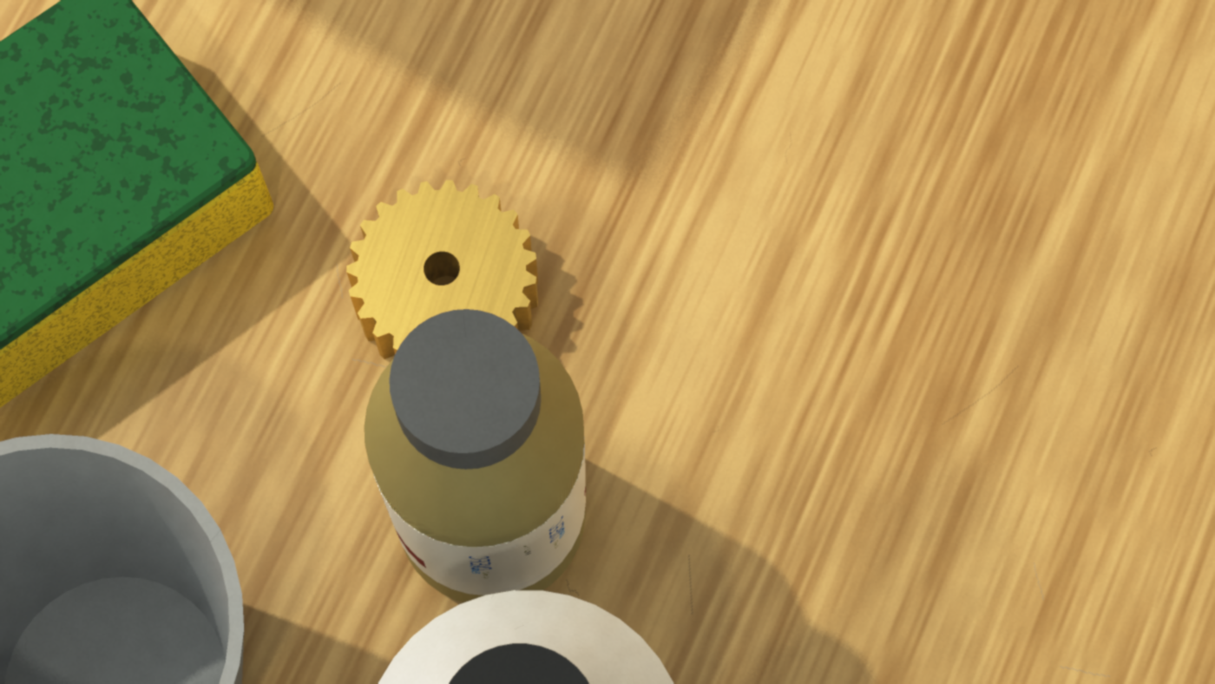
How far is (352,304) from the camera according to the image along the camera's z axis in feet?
1.84

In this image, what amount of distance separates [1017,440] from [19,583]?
0.816ft

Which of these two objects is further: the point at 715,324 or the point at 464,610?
the point at 715,324

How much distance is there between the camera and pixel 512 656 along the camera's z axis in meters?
0.40

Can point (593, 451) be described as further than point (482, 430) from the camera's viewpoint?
Yes

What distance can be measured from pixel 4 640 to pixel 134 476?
0.08 meters

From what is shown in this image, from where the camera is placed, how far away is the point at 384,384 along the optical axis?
1.508 ft

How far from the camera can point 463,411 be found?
0.43 metres

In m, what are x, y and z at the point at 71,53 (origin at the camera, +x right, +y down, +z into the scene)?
(-0.134, -0.072, 0.540)

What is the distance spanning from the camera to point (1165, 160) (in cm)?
57.3

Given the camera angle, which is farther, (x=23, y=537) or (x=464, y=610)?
(x=23, y=537)

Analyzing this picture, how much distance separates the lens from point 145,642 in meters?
0.53

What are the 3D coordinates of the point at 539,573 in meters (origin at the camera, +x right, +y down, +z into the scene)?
(-0.016, 0.055, 0.515)

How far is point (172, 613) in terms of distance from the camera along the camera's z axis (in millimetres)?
531

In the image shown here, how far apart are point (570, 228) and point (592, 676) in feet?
0.58

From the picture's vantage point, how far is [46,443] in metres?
0.47

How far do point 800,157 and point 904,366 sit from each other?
0.207 feet
